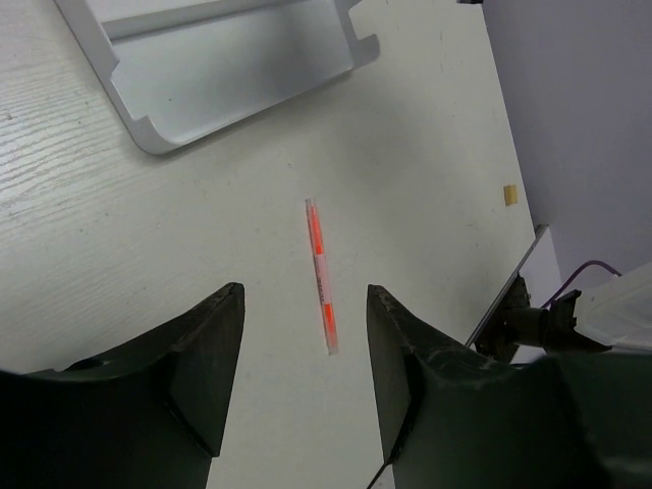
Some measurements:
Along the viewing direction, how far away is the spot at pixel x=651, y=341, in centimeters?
I'd say 49.8 centimeters.

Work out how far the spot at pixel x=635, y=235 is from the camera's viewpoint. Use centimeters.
The spot at pixel x=635, y=235 sits about 73.9 centimeters away.

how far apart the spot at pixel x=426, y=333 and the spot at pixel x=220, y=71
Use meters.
I get 0.292 meters.

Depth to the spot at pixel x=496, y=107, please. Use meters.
The spot at pixel x=496, y=107 sits about 0.679 meters away.

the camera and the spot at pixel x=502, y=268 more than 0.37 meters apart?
yes

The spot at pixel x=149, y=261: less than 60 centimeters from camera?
yes

